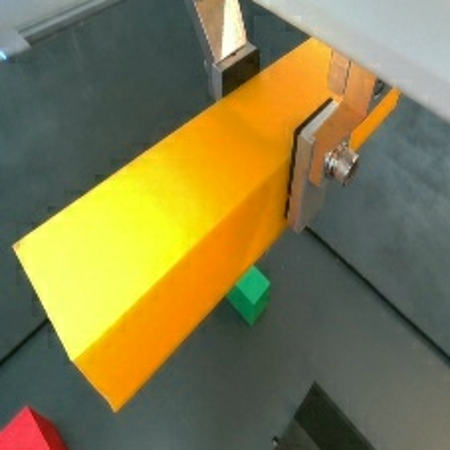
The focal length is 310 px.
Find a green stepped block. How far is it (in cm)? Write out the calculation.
Location: (248, 296)
Endpoints: (237, 310), (267, 280)
Size in pixels = sqrt((267 - 237)^2 + (310 - 280)^2) = 42 px
Physical size: about 4.8 cm
Distance = focal length * physical size / size in pixels = 310 * 4.8 / 42 = 35.4 cm
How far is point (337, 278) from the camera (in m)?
0.430
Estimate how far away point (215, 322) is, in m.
0.391
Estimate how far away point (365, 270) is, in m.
0.424
